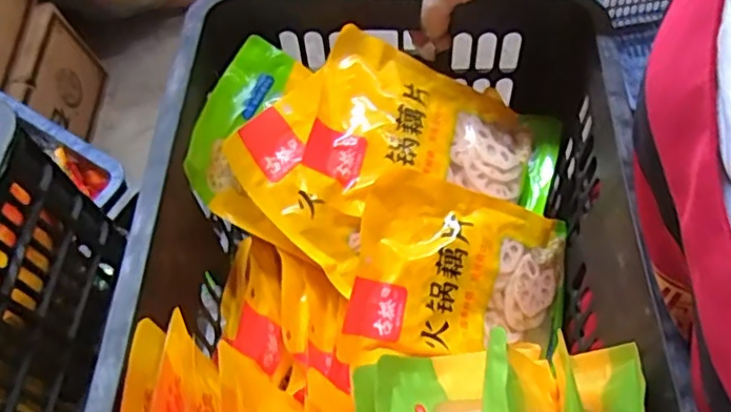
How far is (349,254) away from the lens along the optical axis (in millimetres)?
487

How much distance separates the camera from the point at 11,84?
1.651 metres

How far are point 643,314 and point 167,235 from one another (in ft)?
1.030

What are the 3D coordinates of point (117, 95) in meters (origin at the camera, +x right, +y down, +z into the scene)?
(-0.740, -0.331, 1.990)

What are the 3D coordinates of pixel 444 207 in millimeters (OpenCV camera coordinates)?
(62, 1, 491)

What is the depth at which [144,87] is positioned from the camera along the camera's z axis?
2.041 metres

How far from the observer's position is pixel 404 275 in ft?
1.542

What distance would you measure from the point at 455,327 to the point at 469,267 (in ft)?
0.154

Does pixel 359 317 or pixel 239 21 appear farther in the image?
pixel 239 21

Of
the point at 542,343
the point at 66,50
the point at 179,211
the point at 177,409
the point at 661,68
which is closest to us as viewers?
the point at 661,68

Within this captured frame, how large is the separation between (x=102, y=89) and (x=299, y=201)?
5.500 ft

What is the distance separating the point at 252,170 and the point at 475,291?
7.61 inches

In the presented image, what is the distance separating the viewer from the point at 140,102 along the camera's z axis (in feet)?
6.620

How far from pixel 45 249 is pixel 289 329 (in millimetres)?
217

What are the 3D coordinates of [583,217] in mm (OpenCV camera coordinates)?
(171, 9, 488)

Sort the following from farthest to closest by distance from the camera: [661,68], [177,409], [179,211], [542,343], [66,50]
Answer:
[66,50] → [542,343] → [179,211] → [177,409] → [661,68]

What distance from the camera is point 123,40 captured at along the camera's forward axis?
2.043 meters

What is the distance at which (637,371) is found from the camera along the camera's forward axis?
1.117 feet

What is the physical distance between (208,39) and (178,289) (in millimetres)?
201

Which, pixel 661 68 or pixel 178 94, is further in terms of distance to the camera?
pixel 178 94

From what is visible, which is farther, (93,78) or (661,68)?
(93,78)

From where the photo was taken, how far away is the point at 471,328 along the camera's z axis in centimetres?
48.0

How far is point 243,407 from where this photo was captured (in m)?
0.375
